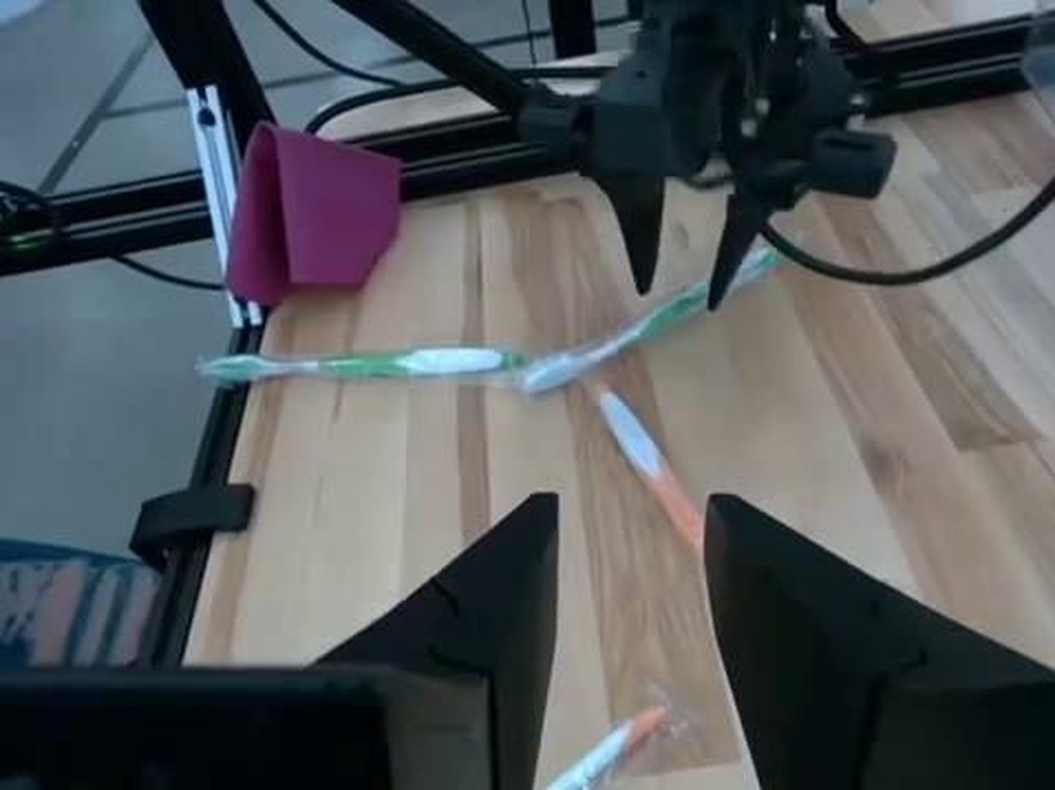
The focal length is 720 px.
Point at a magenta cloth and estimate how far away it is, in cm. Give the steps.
Position in the image: (316, 190)
Edge pixels: (236, 207), (386, 244)
Span in pixels = √((386 - 236)² + (244 - 207)²) = 154 px
Real span ≈ 9.4 cm
Distance = focal length · real span / span in pixels = 720 · 9.4 / 154 = 43.9 cm
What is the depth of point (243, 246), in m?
0.43
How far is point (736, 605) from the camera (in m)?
0.09
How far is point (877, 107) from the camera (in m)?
0.51
